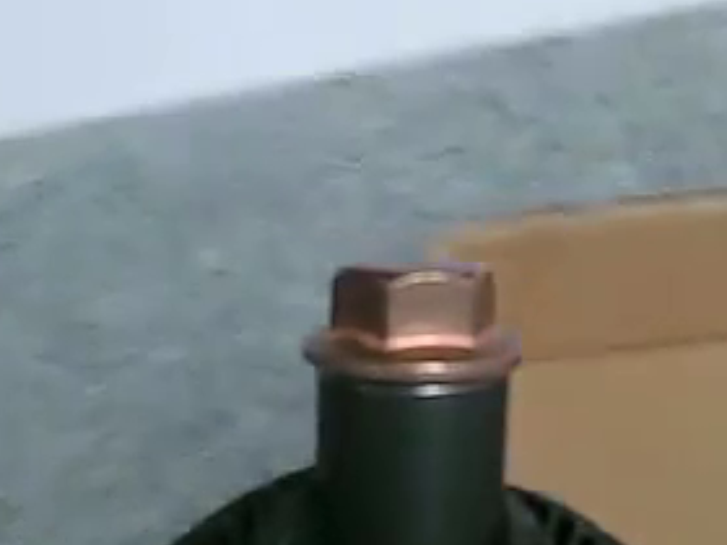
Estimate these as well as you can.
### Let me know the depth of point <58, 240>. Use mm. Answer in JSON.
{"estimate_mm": 364}

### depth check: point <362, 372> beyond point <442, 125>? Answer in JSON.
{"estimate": false}

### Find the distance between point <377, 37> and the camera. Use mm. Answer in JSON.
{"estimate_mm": 410}

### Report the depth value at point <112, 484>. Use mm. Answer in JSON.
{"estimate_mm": 276}

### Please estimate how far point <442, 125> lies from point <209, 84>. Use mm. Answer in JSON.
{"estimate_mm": 91}

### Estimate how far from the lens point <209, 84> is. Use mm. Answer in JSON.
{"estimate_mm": 417}

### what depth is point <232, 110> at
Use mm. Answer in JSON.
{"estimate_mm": 408}

